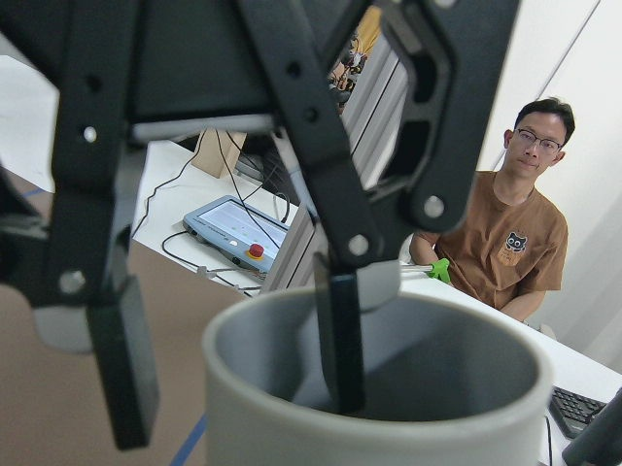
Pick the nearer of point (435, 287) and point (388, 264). point (388, 264)
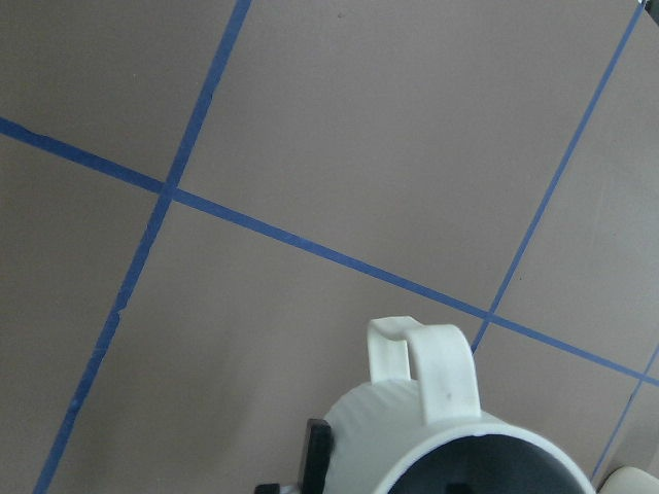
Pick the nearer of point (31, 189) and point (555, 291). point (31, 189)
